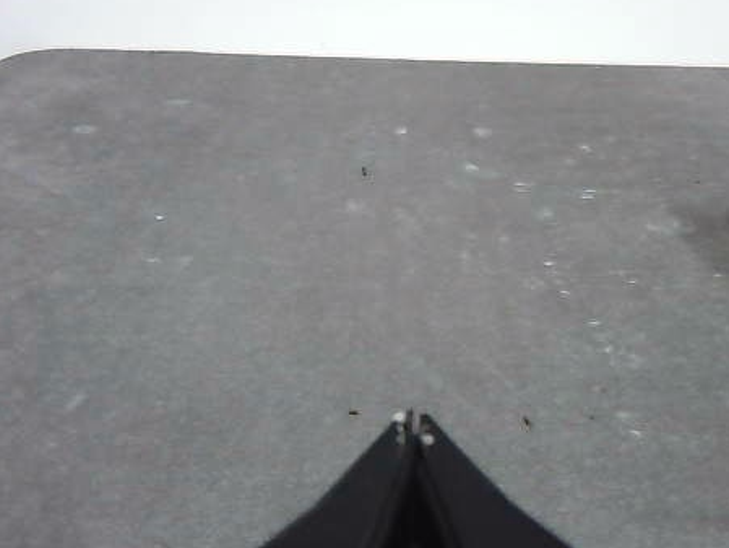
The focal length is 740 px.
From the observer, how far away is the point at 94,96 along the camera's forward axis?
2.048 ft

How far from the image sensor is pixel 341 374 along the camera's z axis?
1.062 ft

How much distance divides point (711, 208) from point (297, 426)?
12.44 inches

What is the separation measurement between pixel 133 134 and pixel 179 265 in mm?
198

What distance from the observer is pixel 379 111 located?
0.606m

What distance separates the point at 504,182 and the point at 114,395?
289 millimetres

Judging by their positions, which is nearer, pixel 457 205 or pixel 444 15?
pixel 457 205

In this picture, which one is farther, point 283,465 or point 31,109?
point 31,109

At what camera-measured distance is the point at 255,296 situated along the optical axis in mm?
375

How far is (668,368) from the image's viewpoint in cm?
32.7

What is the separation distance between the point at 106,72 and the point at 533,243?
17.52 inches

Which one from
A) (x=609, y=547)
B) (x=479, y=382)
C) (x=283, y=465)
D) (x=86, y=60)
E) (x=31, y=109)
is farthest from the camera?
(x=86, y=60)

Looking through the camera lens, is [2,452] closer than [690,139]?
Yes

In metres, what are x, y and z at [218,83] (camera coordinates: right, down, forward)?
(-0.127, -0.167, 0.662)

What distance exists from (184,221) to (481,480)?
1.200 ft

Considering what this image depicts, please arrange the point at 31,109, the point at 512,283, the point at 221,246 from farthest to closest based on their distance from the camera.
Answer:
the point at 31,109, the point at 221,246, the point at 512,283

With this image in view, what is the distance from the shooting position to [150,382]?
320mm

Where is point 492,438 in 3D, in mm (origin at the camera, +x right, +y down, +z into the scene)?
(51, 65, 290)

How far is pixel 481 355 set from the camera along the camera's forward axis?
0.335m

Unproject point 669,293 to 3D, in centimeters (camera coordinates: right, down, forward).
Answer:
(16.1, 1.0, 37.9)

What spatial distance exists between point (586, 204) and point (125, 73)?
1.428 feet

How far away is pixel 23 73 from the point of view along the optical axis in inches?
26.46

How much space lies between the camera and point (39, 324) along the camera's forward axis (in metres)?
0.357
